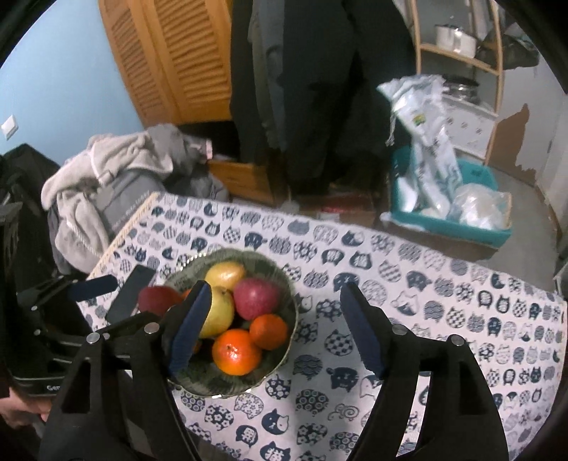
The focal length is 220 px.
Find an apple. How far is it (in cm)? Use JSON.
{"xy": [256, 297], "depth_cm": 27.8}
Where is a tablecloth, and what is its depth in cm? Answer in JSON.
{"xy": [426, 301], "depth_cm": 26.9}
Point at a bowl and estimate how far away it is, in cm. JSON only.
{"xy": [284, 350], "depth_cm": 24.5}
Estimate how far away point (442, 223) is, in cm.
37.3
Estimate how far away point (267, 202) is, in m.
0.955
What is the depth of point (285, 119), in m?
0.486
